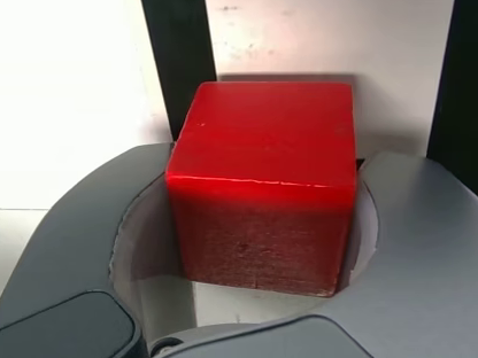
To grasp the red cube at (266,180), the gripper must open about 4.0 cm.
